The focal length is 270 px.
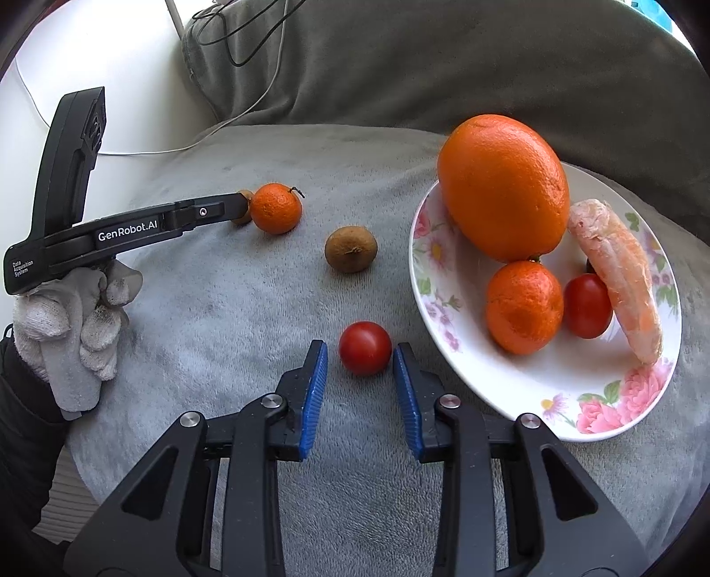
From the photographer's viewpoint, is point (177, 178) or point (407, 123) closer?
point (407, 123)

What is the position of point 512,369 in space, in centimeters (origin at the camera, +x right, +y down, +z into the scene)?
(6.7, 3.8, 9.9)

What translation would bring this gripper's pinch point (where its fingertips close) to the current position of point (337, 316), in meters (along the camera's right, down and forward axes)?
(-0.011, -0.017, 0.017)

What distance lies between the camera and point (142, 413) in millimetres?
124

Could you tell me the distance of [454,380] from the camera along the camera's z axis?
0.380 ft

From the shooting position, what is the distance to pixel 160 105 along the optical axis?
0.897ft

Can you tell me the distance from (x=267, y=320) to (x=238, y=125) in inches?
13.09

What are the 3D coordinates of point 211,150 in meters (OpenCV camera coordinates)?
(-0.193, -0.172, 0.296)

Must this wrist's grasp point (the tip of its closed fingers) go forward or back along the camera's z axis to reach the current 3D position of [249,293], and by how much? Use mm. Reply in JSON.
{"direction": "forward", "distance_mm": 36}

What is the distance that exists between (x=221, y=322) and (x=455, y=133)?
17.0 centimetres

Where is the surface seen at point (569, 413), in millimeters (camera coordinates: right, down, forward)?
(86, 54, 75)

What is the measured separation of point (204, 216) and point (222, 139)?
0.763ft

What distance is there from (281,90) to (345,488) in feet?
1.327

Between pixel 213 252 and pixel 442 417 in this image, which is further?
pixel 213 252

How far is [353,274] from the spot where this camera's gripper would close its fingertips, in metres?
0.049

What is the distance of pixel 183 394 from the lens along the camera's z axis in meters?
0.130

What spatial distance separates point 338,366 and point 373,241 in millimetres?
68

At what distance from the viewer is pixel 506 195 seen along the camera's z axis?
0.095 metres

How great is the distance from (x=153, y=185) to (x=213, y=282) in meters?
0.261

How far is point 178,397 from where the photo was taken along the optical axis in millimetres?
129

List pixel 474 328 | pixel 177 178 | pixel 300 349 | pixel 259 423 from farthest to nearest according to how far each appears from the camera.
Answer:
1. pixel 177 178
2. pixel 300 349
3. pixel 474 328
4. pixel 259 423

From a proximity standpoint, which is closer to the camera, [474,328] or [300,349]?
[474,328]

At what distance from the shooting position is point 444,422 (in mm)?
66

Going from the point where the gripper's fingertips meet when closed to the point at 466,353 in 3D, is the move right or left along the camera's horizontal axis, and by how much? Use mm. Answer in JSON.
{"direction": "right", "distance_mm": 41}

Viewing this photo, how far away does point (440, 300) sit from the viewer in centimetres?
11.4

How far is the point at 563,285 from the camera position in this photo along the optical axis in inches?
4.94

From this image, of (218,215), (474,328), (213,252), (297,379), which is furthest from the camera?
(213,252)
